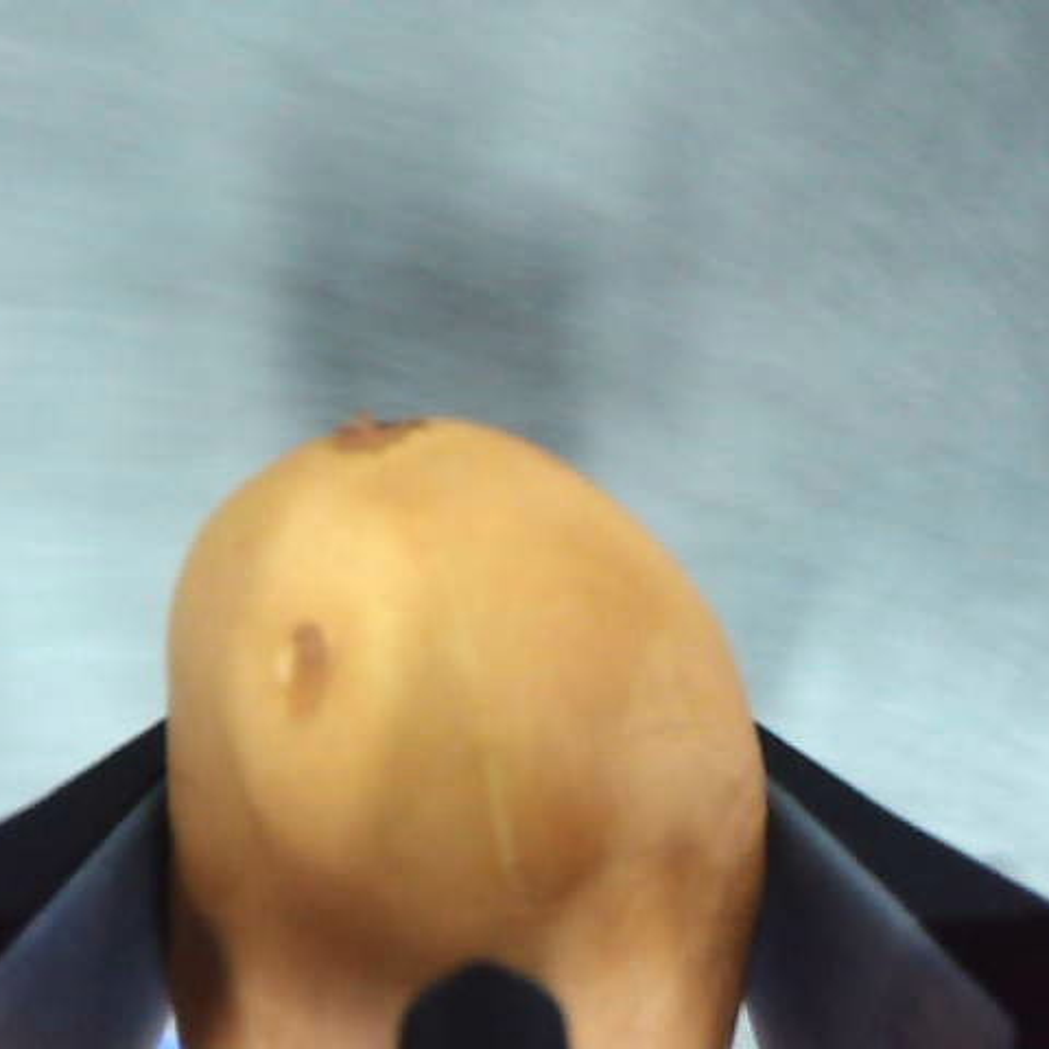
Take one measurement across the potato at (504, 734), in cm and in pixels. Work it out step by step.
Physical size ≈ 5.5 cm
Endpoints: (169, 734), (755, 734)
Size in pixels = 755 - 169 = 586 px
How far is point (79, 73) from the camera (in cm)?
13.6
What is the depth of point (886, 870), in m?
0.087
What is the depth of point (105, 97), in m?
0.137
